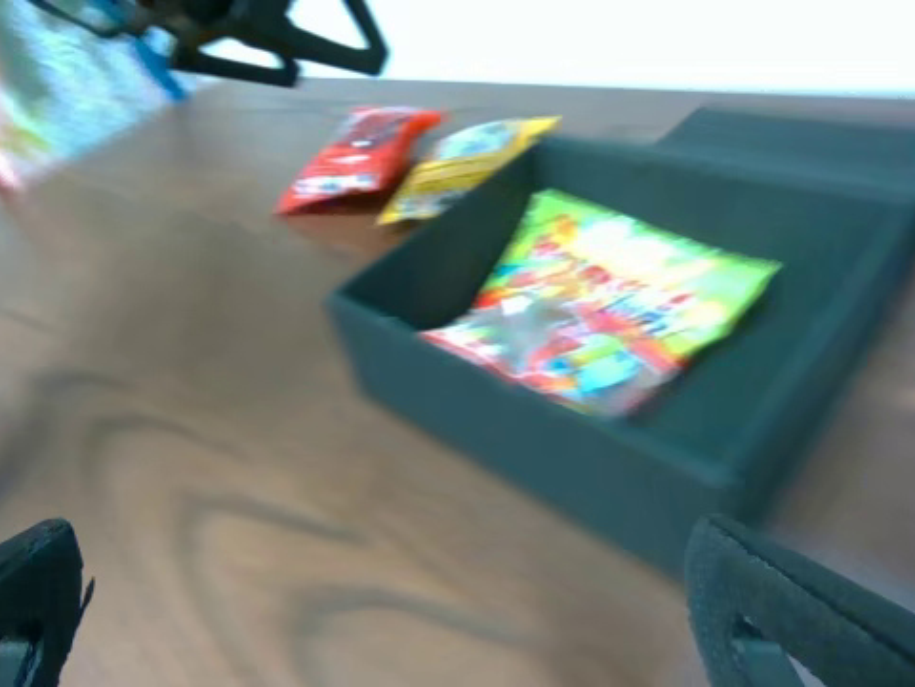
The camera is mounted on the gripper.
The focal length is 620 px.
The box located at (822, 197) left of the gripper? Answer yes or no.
No.

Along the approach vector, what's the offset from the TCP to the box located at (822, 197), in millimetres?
About 215 mm.

